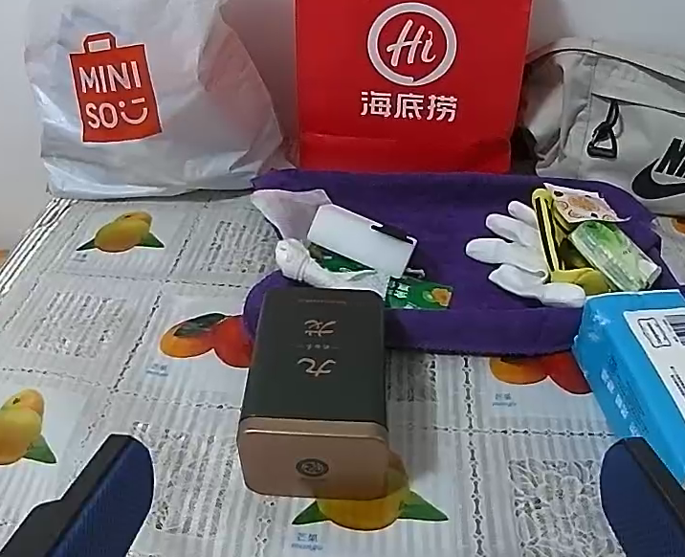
Along the viewing direction, how far away is the red paper bag at (411,47)? No need to be exact. Don't use digits.
fifty-four centimetres
What distance separates pixel (206,139) from the camera? No need to be exact. Don't use digits.
fifty-four centimetres
The grey Nike pouch at (670,138) or the purple towel at (464,320): which one is farther away from the camera?
the grey Nike pouch
how far away is the white sponge block at (364,238) from the grey Nike pouch at (670,138)
No need to be exact. Don't use digits.
thirty-seven centimetres
Find the depth of the white Miniso bag at (139,37). No need to be exact. Don't use digits.
forty-six centimetres
